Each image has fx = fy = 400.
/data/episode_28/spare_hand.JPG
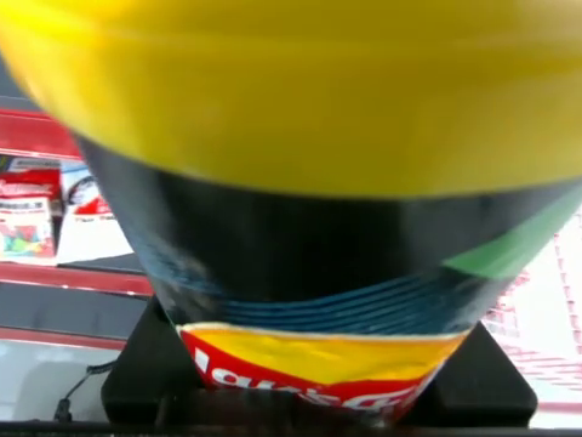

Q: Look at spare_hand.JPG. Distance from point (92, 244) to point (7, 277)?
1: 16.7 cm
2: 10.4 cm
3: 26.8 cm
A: 1
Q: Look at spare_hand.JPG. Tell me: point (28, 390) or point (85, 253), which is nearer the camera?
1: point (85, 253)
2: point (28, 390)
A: 1
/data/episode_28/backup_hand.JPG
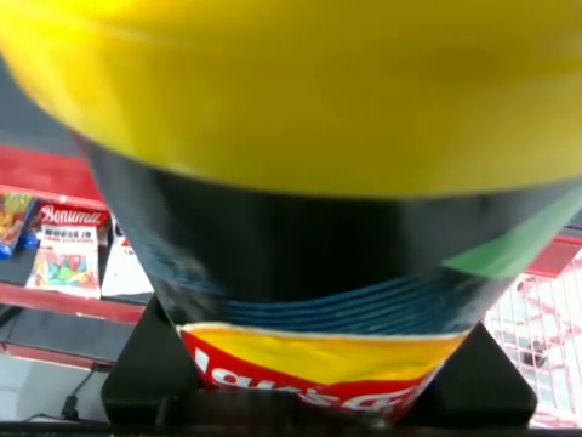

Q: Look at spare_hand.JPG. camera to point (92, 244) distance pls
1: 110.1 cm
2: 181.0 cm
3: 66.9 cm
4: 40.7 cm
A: 3
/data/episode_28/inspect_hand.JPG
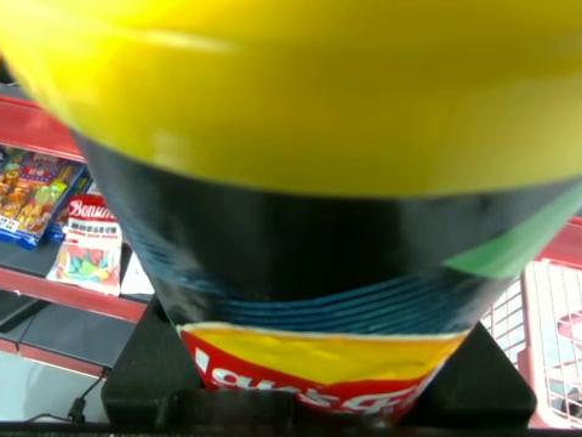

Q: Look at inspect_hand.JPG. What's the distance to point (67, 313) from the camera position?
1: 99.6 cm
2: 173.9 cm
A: 1
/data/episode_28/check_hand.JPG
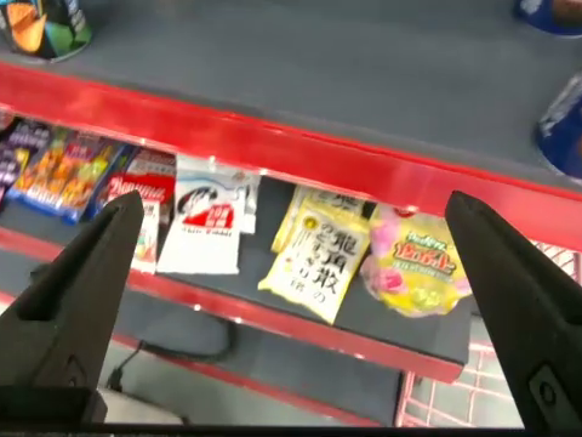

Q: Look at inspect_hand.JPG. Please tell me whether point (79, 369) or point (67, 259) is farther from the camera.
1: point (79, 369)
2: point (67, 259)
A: 1
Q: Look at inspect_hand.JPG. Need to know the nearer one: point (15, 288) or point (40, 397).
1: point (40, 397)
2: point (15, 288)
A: 2
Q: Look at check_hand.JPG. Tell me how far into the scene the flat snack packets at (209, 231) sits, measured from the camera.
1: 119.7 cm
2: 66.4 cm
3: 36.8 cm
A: 2
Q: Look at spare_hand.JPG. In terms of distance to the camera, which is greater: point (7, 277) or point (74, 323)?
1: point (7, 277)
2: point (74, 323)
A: 2
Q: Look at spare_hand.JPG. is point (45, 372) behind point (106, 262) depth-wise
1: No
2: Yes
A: 2
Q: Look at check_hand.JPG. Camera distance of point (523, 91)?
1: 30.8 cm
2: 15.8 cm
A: 1
